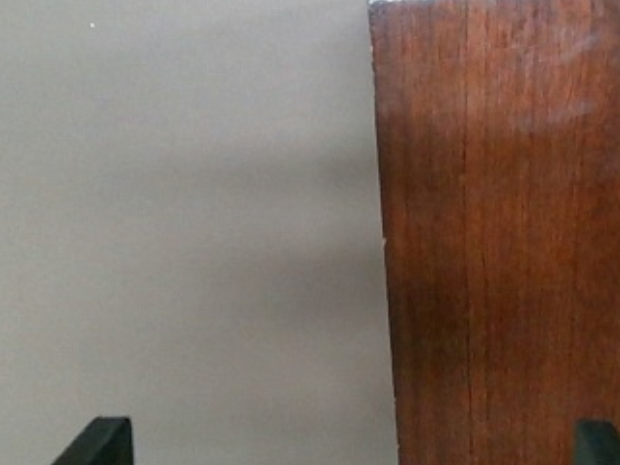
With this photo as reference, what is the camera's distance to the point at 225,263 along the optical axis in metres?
0.573

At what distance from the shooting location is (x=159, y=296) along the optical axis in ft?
1.924

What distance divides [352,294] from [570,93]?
0.958 feet

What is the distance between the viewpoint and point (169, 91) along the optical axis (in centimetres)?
53.7

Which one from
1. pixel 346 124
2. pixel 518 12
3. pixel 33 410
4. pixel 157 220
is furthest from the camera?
pixel 33 410

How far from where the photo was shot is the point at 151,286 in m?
0.584

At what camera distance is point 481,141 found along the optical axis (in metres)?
0.321

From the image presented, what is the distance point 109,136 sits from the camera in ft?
1.809

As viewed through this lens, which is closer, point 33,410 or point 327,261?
point 327,261

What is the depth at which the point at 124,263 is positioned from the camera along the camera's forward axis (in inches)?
22.86

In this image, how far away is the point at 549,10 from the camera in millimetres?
301

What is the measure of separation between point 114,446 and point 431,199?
20.7cm

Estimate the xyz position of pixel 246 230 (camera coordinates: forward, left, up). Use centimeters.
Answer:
(56.4, 4.5, 0.2)

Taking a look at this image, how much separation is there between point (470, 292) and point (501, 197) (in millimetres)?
47

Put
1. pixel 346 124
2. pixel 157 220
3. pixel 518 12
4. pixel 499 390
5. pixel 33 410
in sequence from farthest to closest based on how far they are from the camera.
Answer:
pixel 33 410 → pixel 157 220 → pixel 346 124 → pixel 499 390 → pixel 518 12

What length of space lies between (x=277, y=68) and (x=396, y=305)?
9.41 inches

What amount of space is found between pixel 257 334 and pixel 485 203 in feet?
0.978

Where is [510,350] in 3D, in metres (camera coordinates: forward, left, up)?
(0.350, -0.095, -0.055)

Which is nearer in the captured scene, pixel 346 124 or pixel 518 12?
pixel 518 12

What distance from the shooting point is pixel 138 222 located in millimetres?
570

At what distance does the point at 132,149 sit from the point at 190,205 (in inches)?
2.26

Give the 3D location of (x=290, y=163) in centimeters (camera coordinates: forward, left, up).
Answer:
(54.5, 1.3, 5.1)

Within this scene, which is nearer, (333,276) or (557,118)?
(557,118)
